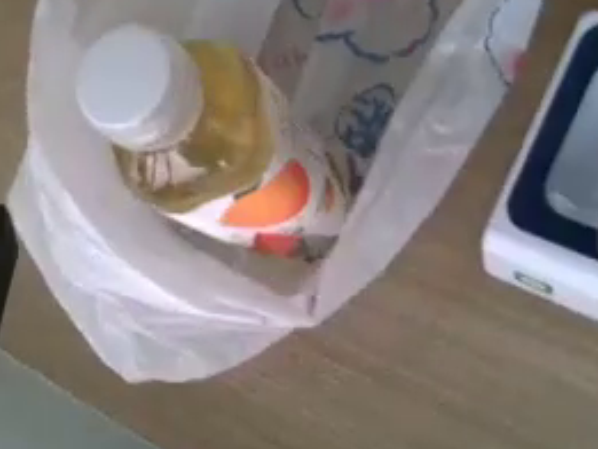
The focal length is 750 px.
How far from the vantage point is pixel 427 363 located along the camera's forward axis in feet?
1.165

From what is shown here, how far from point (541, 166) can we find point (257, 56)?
0.593ft

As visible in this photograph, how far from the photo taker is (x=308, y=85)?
1.341 feet

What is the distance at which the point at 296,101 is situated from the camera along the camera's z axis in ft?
1.342

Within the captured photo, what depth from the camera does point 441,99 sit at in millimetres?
331

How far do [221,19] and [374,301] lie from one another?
18.0 centimetres

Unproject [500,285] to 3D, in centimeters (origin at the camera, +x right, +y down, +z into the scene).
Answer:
(9.3, 2.8, 35.4)

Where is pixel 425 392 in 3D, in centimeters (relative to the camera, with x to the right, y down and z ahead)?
(5.8, 7.9, 35.2)

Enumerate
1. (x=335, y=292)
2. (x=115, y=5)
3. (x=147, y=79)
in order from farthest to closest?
1. (x=115, y=5)
2. (x=335, y=292)
3. (x=147, y=79)

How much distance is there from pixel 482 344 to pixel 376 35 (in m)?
0.169

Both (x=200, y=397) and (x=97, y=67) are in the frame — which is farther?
(x=200, y=397)

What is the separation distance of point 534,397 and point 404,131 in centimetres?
13.1

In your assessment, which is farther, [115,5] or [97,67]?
[115,5]

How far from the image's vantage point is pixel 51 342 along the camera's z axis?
425 mm

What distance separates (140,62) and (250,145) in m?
0.054

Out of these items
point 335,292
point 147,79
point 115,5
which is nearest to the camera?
point 147,79

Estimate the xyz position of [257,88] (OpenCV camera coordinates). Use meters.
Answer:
(-0.017, -0.054, 0.298)

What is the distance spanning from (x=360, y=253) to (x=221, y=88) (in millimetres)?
93

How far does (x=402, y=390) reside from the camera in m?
0.355

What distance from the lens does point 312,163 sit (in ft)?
1.106

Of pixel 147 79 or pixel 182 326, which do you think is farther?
pixel 182 326

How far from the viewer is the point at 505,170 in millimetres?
370

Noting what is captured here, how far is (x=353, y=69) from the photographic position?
0.402 meters
